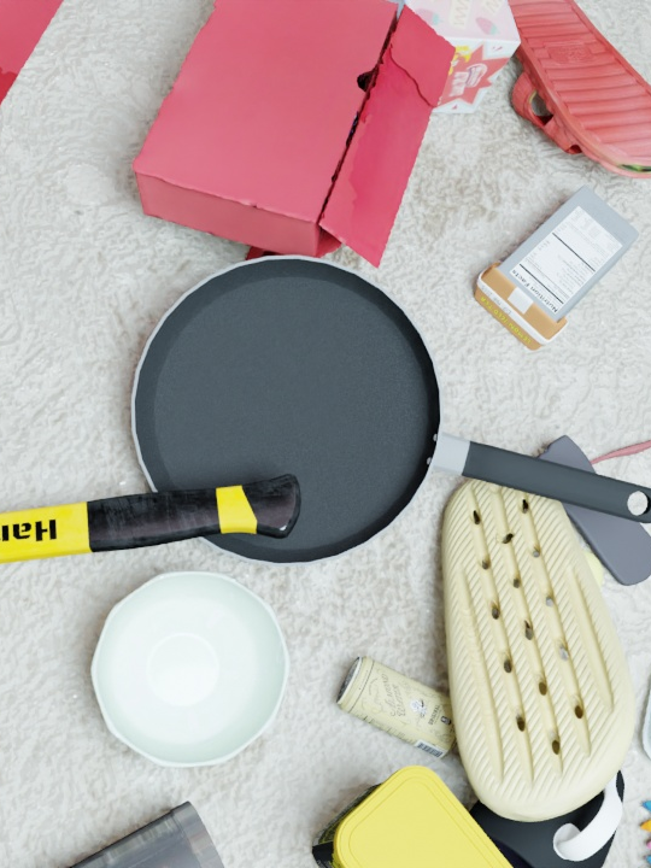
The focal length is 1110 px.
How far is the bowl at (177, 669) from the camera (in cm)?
68.4
